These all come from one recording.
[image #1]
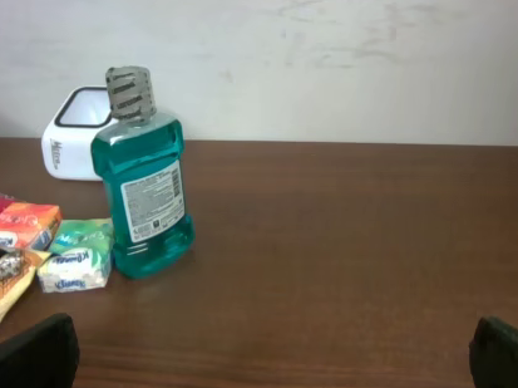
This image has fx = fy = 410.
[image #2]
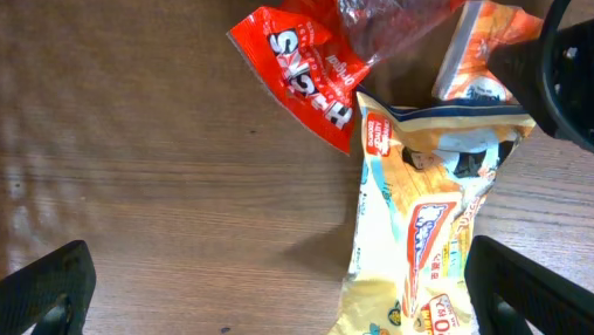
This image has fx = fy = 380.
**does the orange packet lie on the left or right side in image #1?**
left

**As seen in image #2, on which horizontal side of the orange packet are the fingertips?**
left

